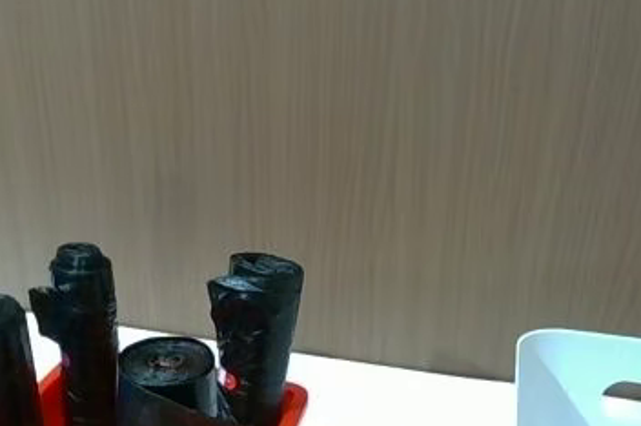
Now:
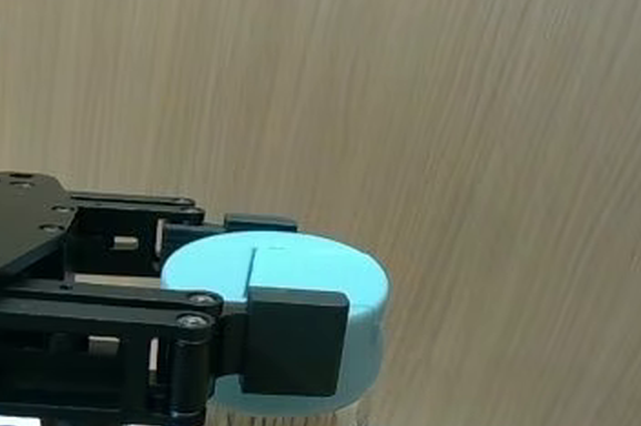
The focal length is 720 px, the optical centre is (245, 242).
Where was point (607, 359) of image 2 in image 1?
[554, 151]
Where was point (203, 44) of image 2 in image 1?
out of view
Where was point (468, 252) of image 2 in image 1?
[404, 84]
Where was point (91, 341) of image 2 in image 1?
moved
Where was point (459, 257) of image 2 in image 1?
[397, 92]
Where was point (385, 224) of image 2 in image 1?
[321, 81]
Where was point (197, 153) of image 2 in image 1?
[135, 63]
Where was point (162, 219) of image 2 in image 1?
moved
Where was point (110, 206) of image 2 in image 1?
moved
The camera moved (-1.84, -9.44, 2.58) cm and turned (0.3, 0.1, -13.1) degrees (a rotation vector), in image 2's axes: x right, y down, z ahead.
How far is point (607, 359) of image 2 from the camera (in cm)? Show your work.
Same point in image 1: (554, 151)
Lens distortion: small
Corrected for the turn = (554, 151) rotated by (-0.3, -0.1, 13.1) degrees = (565, 227)
Parallax in y = 227 - 359 = -132 px
Pixels from centre = 227 - 242 = -15 px
Depth = (focal length · move down - pixels from centre · move ahead) / parallax = (720 · (-9.44) - (-15) · 2.58) / (-132) = (-6796.8 - (-38.7)) / (-132) = -6758.1 / (-132) = 51.2 cm
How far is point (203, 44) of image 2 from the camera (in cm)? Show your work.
Same point in image 1: out of view, so can't triangulate
Depth by eye ≈ 55.8 cm
